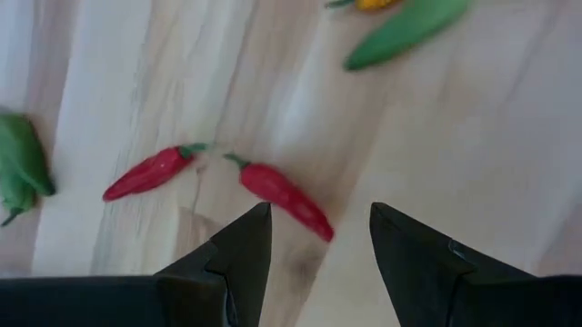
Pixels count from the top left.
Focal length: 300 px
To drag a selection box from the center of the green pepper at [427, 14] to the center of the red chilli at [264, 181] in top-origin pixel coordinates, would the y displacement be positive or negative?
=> positive
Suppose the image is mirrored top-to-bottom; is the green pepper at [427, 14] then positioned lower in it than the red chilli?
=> yes
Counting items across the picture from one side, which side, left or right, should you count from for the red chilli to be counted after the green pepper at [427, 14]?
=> right
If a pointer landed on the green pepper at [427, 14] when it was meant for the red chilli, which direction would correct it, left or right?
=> left
